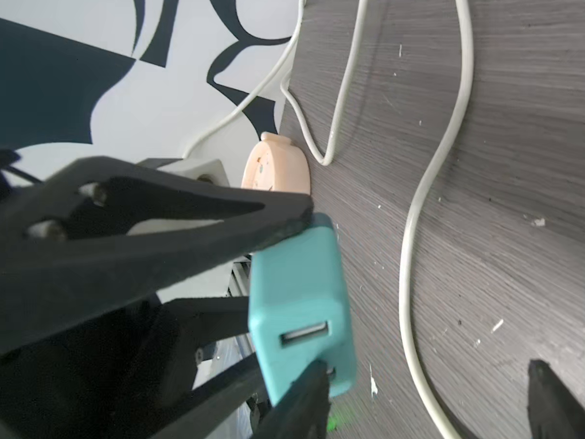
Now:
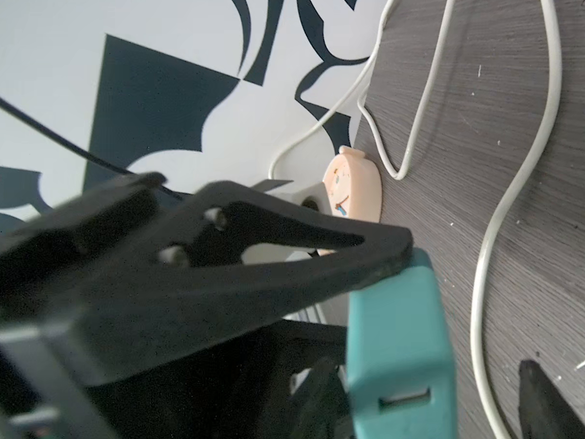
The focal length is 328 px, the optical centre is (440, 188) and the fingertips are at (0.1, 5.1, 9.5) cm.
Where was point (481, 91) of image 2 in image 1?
[403, 72]
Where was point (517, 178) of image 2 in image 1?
[437, 155]
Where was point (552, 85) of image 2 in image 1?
[465, 64]
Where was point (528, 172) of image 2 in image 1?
[446, 149]
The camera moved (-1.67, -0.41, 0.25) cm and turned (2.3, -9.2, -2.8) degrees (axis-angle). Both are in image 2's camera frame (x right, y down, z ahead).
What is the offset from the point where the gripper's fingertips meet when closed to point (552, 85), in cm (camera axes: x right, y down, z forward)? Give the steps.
In image 1: (465, 64)
Lens distortion: small
Without the rotation = (465, 64) rotated by (-2.3, 9.2, 2.8) degrees = (524, 78)
Parallax in x = 524 − 552 = -28 px
Pixels from centre = 524 − 440 = 84 px
Depth = (focal length × move right − pixels from centre × move ahead) / parallax = (328 × (-1.67) − 84 × 0.25) / (-28) = (-547.76 − 21) / (-28) = -568.76 / (-28) = 20.3 cm
Right of the camera ≈ 6.9 cm
Down from the camera ≈ -5.9 cm
Offset = (right, down, depth) − fingertips = (6.9, -5.9, 20.3) − (0.1, 5.1, 9.5) = (6.8, -11.0, 10.8) cm
If I closed now, would that point be between the fingertips? no
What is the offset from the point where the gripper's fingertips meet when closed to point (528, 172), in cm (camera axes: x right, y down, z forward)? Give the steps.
In image 1: (446, 149)
Lens distortion: small
Without the rotation = (446, 149) rotated by (-2.3, 9.2, 2.8) degrees = (501, 163)
Parallax in x = 501 − 528 = -27 px
Pixels from centre = 501 − 440 = 61 px
Depth = (focal length × move right − pixels from centre × move ahead) / parallax = (328 × (-1.67) − 61 × 0.25) / (-27) = (-547.76 − 15.25) / (-27) = -563.01 / (-27) = 20.9 cm
Right of the camera = (x − centre x) × depth / focal length = (528 − 440) × 20.9 / 328 = 5.6 cm
Down from the camera = (y − centre y) × depth / focal length = (172 − 188) × 20.9 / 328 = -1.0 cm
Offset = (right, down, depth) − fingertips = (5.6, -1.0, 20.9) − (0.1, 5.1, 9.5) = (5.5, -6.1, 11.4) cm
If I closed now, would that point be between the fingertips? no
